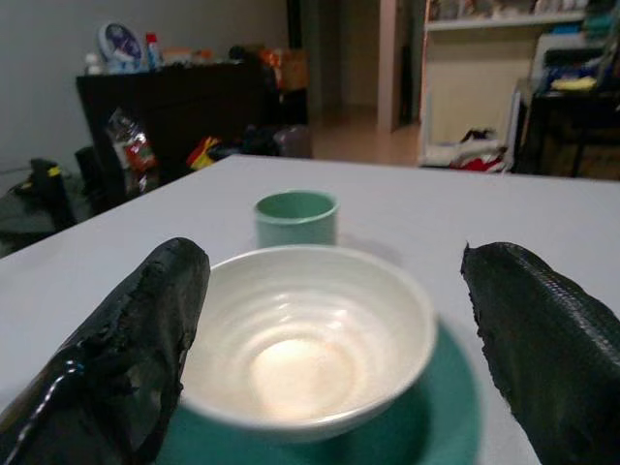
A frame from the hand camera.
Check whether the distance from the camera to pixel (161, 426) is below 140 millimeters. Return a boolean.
True
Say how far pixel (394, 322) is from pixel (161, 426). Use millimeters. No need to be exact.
They're about 196 millimeters apart.
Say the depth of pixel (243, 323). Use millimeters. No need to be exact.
Approximately 280 millimeters.
